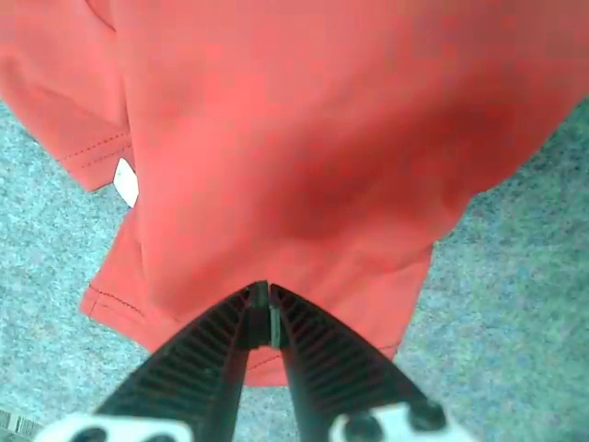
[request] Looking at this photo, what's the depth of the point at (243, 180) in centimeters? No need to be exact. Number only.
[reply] 13
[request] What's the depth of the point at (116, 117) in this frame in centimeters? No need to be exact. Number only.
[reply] 16
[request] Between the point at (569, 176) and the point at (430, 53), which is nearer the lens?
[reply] point at (430, 53)
